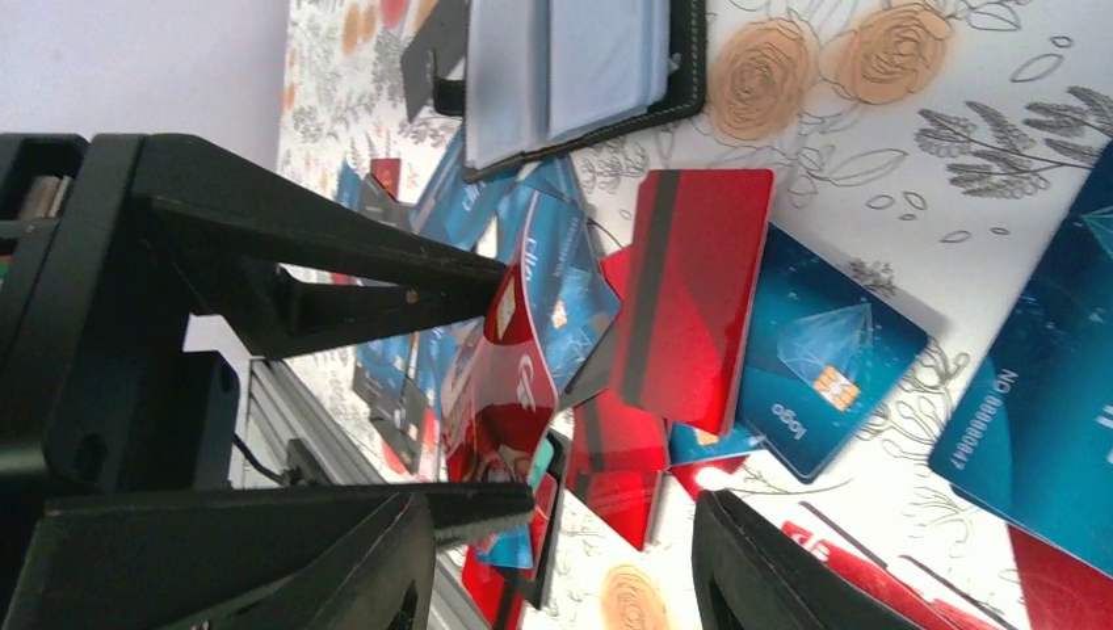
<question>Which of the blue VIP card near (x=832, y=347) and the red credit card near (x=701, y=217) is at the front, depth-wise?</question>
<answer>The blue VIP card sits closer.</answer>
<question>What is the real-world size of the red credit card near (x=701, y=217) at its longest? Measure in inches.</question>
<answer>Around 3.4 inches, longest side.</answer>
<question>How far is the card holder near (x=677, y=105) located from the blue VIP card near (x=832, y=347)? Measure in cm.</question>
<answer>Roughly 10.2 centimeters.</answer>
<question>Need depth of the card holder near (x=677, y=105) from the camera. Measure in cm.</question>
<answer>Looks like 20.3 centimeters.</answer>
